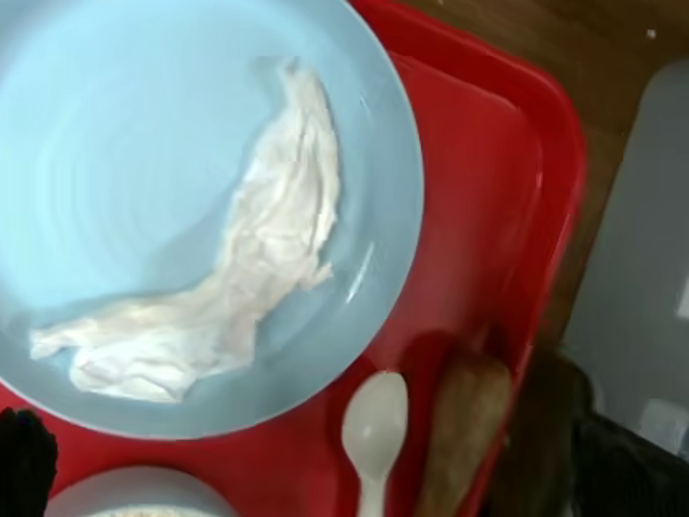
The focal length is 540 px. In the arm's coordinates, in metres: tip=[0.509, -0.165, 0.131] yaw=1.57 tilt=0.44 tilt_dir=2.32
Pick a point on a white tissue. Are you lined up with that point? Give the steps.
White tissue: pixel (155, 343)
Spot straight below the gripper: (200, 282)
Offset right in the image ≈ -0.019 m
Offset up in the image ≈ -0.024 m
Image right, in the arm's axes = (cos(yaw), sin(yaw)) = (cos(1.57), sin(1.57)) = (0.001, 1.000)
Image up, in the arm's axes = (-sin(yaw), cos(yaw)) = (-1.000, 0.001)
Move = offset right · image right + offset up · image up = -0.019 · (0.001, 1.000) + (-0.024) · (-1.000, 0.001) = (0.024, -0.019) m
New position = tip + move = (0.509, -0.165) + (0.024, -0.019) = (0.533, -0.184) m
Length of the move = √(0.024² + (-0.019)²) = 0.031 m
Lined up (within 0.02 m)? 0.031 ≥ 0.02, so no
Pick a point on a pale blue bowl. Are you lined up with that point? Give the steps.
Pale blue bowl: pixel (94, 104)
Spot straight below the gripper: (200, 282)
Offset right in the image ≈ -0.037 m
Offset up in the image ≈ 0.068 m
Image right, in the arm's axes = (cos(yaw), sin(yaw)) = (cos(1.57), sin(1.57)) = (0.001, 1.000)
Image up, in the arm's axes = (-sin(yaw), cos(yaw)) = (-1.000, 0.001)
Move = offset right · image right + offset up · image up = -0.037 · (0.001, 1.000) + 0.068 · (-1.000, 0.001) = (-0.068, -0.037) m
New position = tip + move = (0.509, -0.165) + (-0.068, -0.037) = (0.441, -0.202) m
Length of the move = √((-0.068)² + (-0.037)²) = 0.077 m
Lined up (within 0.02 m)? 0.077 ≥ 0.02, so no
